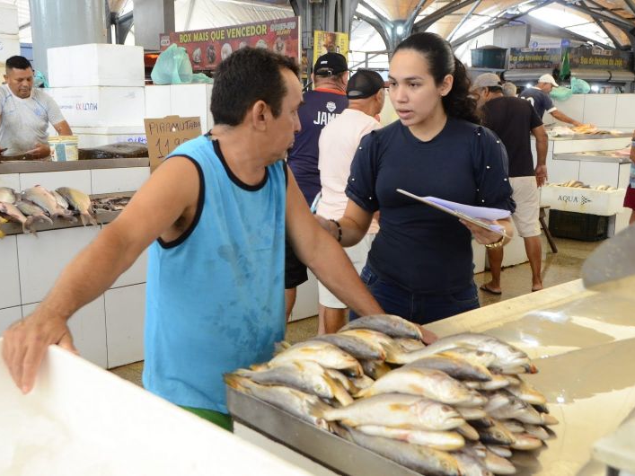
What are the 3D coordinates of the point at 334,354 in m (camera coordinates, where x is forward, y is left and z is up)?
(1.46, -0.04, -0.25)

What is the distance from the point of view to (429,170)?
250 centimetres

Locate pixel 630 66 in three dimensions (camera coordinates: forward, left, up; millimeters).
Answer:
(26857, -12502, 6860)

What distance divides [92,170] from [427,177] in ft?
11.1

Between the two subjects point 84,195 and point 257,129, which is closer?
point 257,129

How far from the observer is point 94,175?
5.14m

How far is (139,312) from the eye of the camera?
14.8 ft

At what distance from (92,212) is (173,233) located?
104 inches

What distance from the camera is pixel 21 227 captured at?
3.96 m

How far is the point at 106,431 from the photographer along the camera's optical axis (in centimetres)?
116

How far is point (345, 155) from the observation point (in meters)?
4.22

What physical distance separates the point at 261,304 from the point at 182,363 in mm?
279

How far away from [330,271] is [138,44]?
44.8 ft

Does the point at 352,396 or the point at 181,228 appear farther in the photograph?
the point at 181,228

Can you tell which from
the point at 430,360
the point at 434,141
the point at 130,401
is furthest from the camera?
the point at 434,141

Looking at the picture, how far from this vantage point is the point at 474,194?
8.26 ft

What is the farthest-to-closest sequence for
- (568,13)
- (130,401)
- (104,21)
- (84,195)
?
1. (568,13)
2. (104,21)
3. (84,195)
4. (130,401)

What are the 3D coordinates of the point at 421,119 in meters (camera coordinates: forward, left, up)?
(2.49, -0.39, 0.44)

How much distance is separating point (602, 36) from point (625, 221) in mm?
30174

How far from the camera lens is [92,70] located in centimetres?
678

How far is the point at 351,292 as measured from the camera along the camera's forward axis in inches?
85.4

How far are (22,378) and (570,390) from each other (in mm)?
1328
